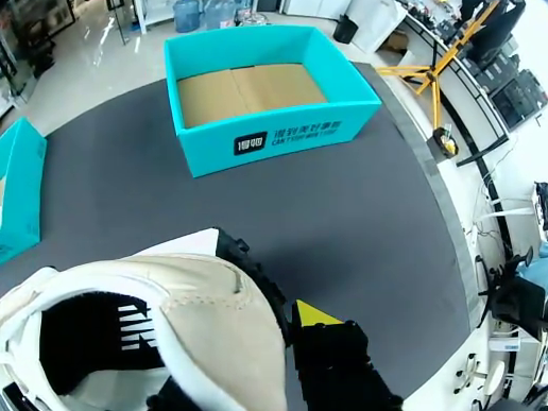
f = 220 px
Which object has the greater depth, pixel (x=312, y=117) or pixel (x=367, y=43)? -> Pixel (x=367, y=43)
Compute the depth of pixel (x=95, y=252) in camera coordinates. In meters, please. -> 0.324 metres
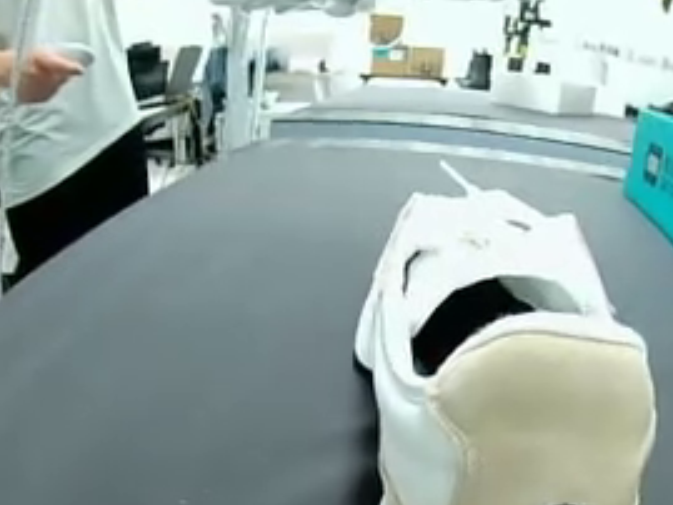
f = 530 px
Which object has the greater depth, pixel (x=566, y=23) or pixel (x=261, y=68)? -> Pixel (x=566, y=23)
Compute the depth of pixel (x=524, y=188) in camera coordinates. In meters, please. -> 0.688 metres
